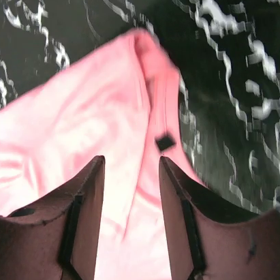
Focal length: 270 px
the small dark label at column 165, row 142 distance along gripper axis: 8 centimeters
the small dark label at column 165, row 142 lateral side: Right
